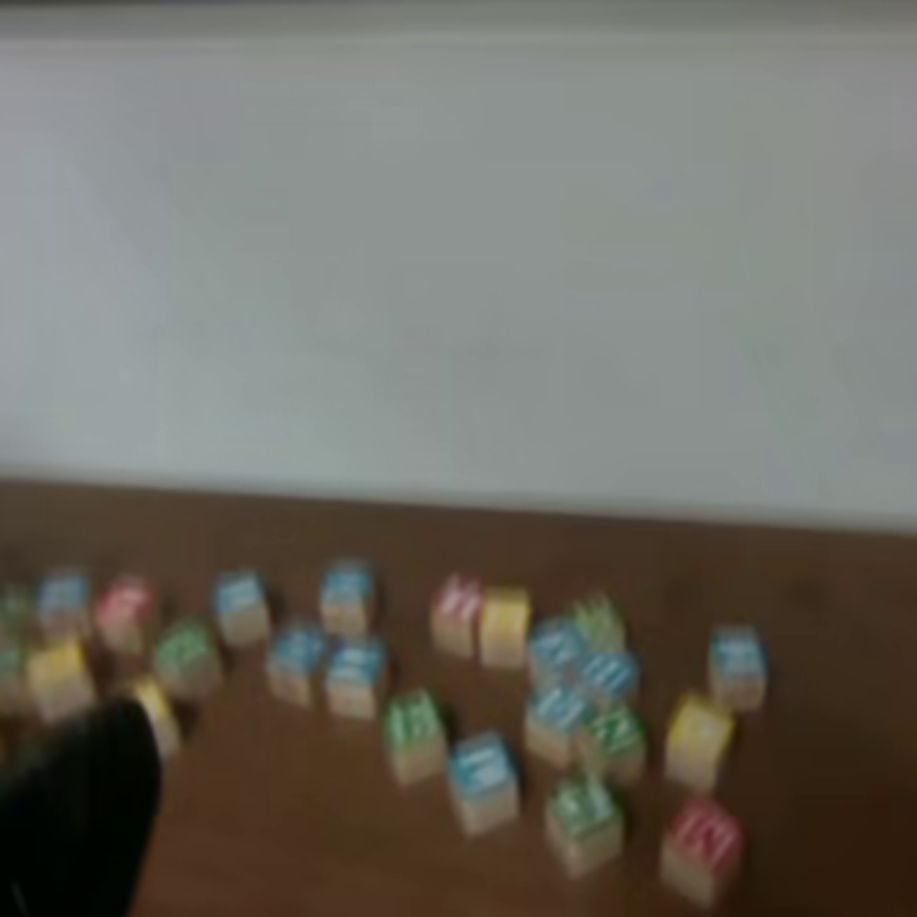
In the gripper's frame, the wooden block at [704, 841] sits relative to its pointing line, up or down, at 0.272 meters down.
The side of the gripper that the wooden block at [704, 841] is on is the right.
Looking through the camera, the wooden block at [704, 841] is about 0.407 meters away.
